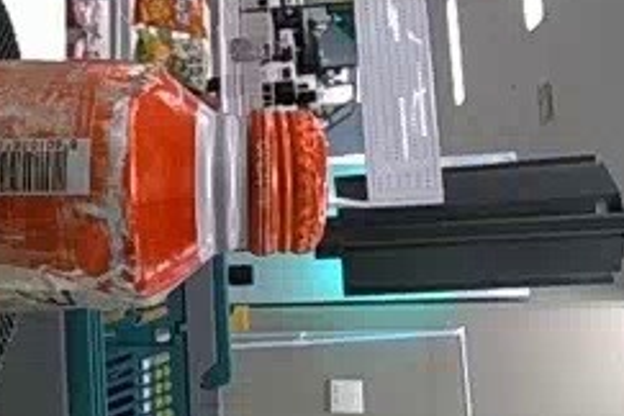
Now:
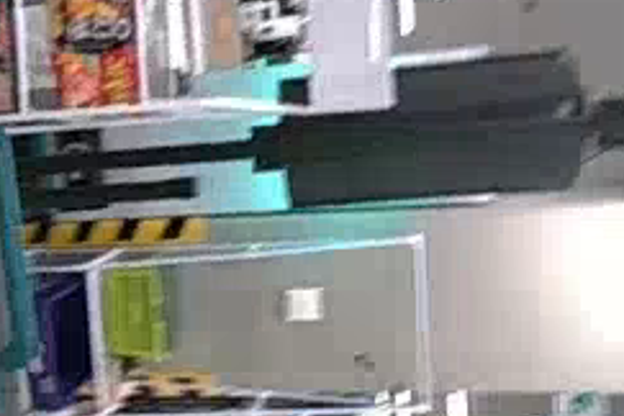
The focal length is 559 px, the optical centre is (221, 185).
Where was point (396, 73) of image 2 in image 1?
[442, 173]
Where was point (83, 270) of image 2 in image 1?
hidden
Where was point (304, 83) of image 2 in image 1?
[362, 181]
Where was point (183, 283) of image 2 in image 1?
hidden
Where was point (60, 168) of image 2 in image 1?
hidden
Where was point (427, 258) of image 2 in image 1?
[468, 352]
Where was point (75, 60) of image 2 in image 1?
hidden
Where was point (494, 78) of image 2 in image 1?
[535, 178]
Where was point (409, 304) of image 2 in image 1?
[455, 398]
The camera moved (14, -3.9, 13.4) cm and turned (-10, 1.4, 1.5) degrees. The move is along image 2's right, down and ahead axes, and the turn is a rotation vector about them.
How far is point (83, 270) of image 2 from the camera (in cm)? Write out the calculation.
Same point in image 1: hidden, so can't triangulate
Depth ≈ 190.7 cm
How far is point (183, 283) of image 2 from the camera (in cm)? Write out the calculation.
Same point in image 1: hidden, so can't triangulate
Depth ≈ 223.4 cm
